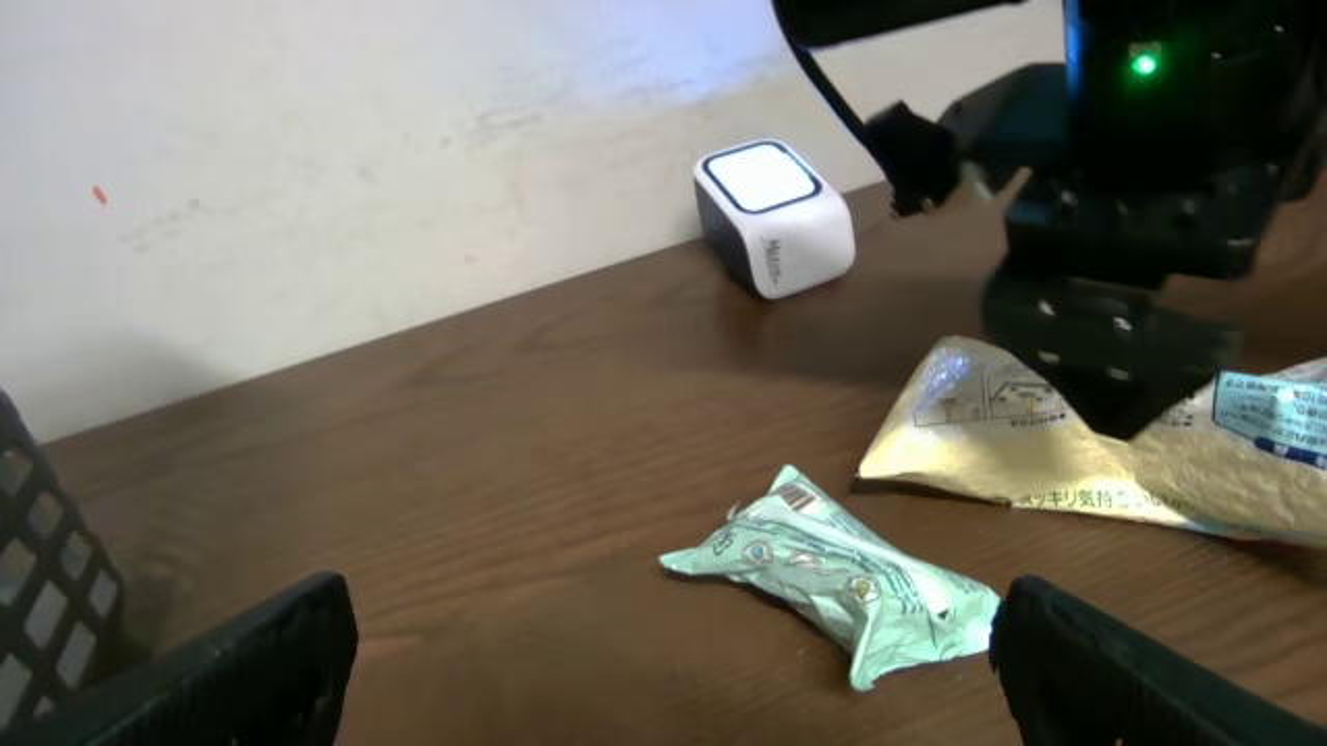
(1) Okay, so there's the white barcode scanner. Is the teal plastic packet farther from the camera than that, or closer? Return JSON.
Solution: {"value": "closer"}
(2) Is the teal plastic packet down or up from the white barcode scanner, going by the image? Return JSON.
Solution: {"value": "down"}
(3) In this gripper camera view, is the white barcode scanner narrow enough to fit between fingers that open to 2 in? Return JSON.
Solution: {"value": false}
